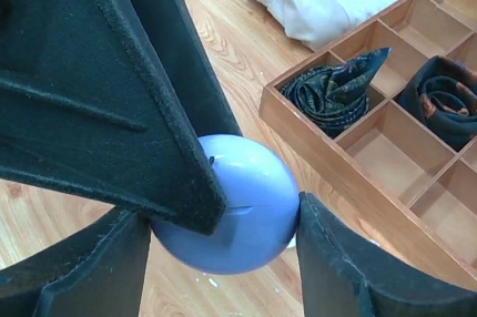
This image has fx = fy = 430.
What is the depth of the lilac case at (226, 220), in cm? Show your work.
Physical size ≈ 4.4 cm
Edge pixels: (199, 269), (267, 149)
Size in the image = √((267 − 199)² + (269 − 149)²) = 138 px
Distance = focal length × physical size / size in the image = 430 × 4.4 / 138 = 13.7 cm
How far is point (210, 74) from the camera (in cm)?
15.3
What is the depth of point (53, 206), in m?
0.385
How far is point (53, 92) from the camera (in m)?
0.108
